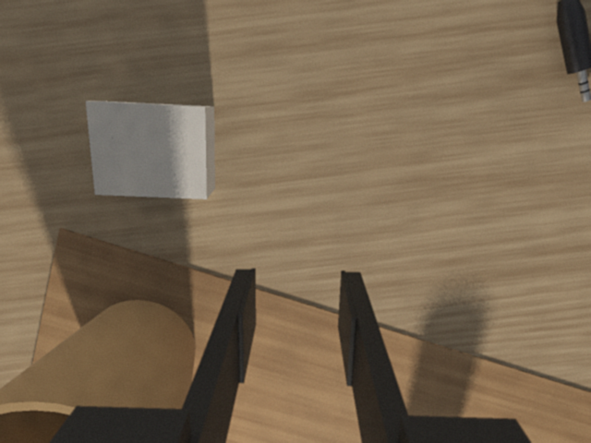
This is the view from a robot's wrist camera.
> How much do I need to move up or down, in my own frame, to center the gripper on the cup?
Down 1.6 inches.
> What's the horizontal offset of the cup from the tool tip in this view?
Left 2.6 inches.
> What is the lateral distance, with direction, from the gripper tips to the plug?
Right 4.4 inches.
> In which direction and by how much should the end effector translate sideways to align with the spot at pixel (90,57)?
Left 3.4 inches.
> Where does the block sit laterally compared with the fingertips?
Left 2.3 inches.
